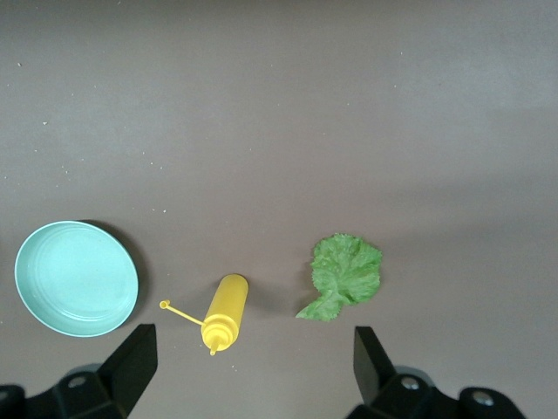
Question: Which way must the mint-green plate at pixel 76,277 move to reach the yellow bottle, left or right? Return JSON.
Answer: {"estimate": "right"}

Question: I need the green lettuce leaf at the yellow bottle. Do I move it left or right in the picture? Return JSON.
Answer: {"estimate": "left"}

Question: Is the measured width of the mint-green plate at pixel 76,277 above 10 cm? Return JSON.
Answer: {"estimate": true}

